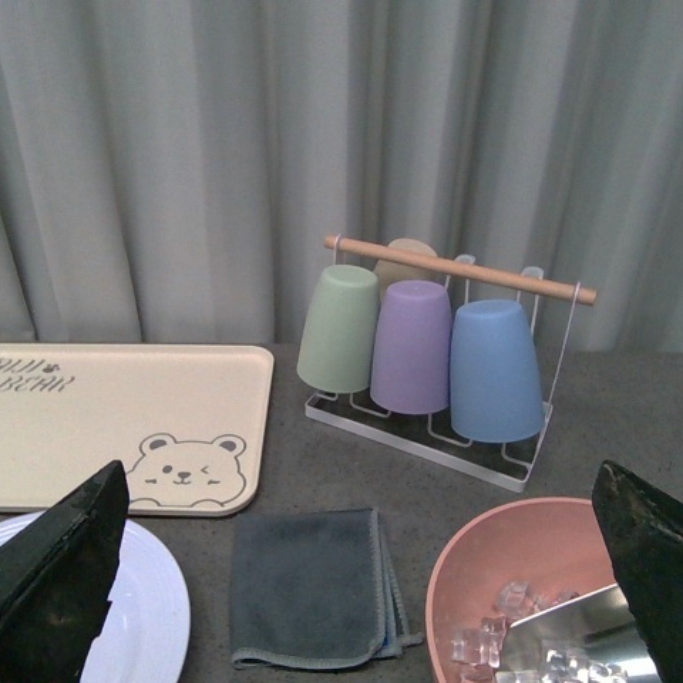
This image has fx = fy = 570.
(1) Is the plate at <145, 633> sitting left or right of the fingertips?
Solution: left
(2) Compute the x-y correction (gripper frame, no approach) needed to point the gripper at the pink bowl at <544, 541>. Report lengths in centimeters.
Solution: 15.2 to the right, 22.9 down
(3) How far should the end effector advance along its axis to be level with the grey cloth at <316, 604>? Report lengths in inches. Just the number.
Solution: 7.2
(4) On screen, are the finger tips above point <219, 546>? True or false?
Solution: True
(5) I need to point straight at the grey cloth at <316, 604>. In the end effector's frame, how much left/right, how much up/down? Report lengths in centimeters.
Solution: 0.1 to the right, 29.2 down
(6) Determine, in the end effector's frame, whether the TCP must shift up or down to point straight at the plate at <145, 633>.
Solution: down
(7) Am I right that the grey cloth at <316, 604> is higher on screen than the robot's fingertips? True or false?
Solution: False
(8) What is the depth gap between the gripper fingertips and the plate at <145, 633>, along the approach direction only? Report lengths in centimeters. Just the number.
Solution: 15.0
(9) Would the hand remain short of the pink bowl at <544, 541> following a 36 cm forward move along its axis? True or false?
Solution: False
